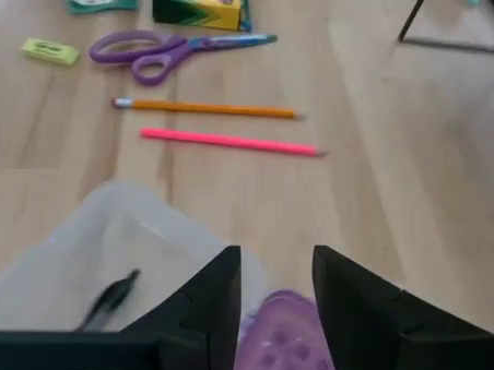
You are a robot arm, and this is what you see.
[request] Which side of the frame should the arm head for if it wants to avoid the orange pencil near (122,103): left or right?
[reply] right
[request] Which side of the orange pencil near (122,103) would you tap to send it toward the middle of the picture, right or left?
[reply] left
